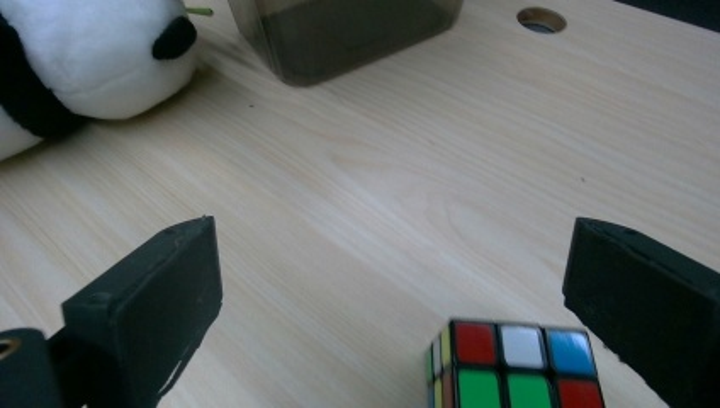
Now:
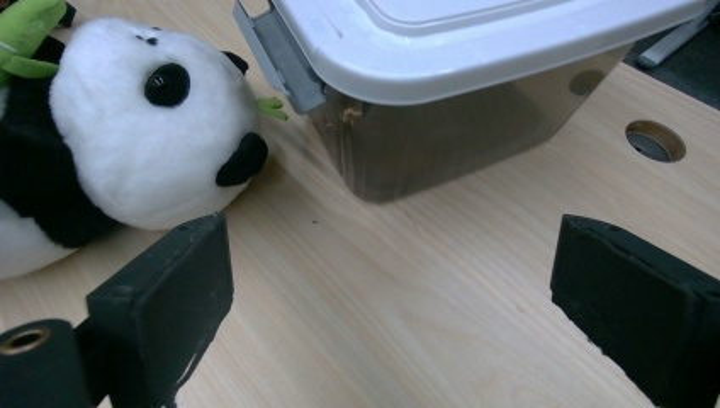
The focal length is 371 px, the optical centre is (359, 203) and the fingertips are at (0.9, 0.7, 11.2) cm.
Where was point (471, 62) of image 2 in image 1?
out of view
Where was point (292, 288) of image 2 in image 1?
[237, 153]
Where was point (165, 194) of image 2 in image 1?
[107, 62]
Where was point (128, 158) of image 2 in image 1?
[68, 27]
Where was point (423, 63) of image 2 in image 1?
out of view
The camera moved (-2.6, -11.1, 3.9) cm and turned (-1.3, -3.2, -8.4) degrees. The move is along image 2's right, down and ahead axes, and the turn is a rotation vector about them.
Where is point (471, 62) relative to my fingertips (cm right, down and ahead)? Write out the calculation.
Same point in image 1: out of view, so can't triangulate
Depth by eye ≈ 15.9 cm
Right of the camera = (x - centre x) × depth / focal length = (471 - 359) × 15.9 / 371 = 4.8 cm
Down from the camera = (y - centre y) × depth / focal length = (62 - 203) × 15.9 / 371 = -6.0 cm
Offset = (right, down, depth) - fingertips = (4.8, -6.0, 15.9) - (0.9, 0.7, 11.2) = (3.9, -6.7, 4.7) cm
Is that point where the fingertips would close? no
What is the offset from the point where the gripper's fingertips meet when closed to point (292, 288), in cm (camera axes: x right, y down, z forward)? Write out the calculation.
Same point in image 1: (237, 153)
Lens distortion: small
With the camera's turn undone = (237, 153) rotated by (1.3, 3.2, 8.4) degrees = (268, 130)
Shift in y = 130 - 288 = -158 px
Pixels from centre = 130 - 203 = -73 px
Depth = (focal length × move down - pixels from centre × move ahead) / shift = (371 × (-11.1) - (-73) × 3.9) / (-158) = (-4118.1 - (-284.7)) / (-158) = -3833.4 / (-158) = 24.3 cm
Right of the camera = (x - centre x) × depth / focal length = (292 - 359) × 24.3 / 371 = -4.4 cm
Down from the camera = (y - centre y) × depth / focal length = (288 - 203) × 24.3 / 371 = 5.6 cm
Offset = (right, down, depth) - fingertips = (-4.4, 5.6, 24.3) - (0.9, 0.7, 11.2) = (-5.3, 4.9, 13.1) cm
Is that point where the fingertips would close? no
